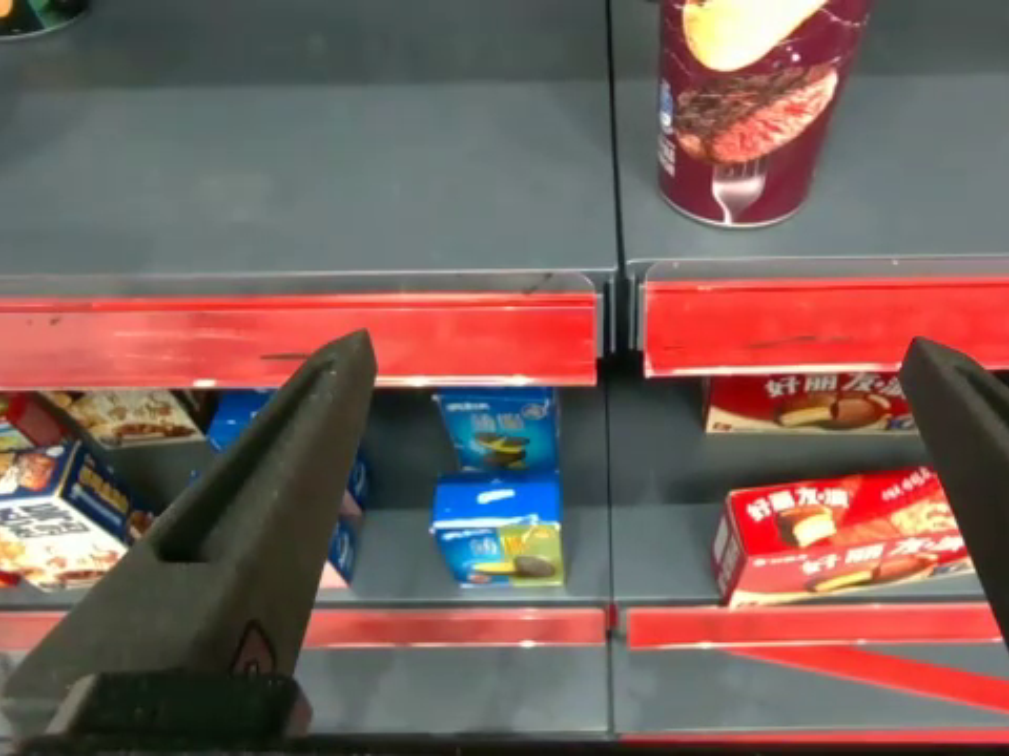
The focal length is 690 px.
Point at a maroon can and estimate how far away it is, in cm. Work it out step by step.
Pixel: (751, 95)
Opposite edges: (659, 113), (831, 113)
Apparent size = 831 - 659 = 172 px
Physical size ≈ 6.3 cm
Depth = focal length * physical size / apparent size = 690 * 6.3 / 172 = 25.3 cm
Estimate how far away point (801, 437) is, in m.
0.651
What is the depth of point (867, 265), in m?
0.271
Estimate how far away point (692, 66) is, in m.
0.240
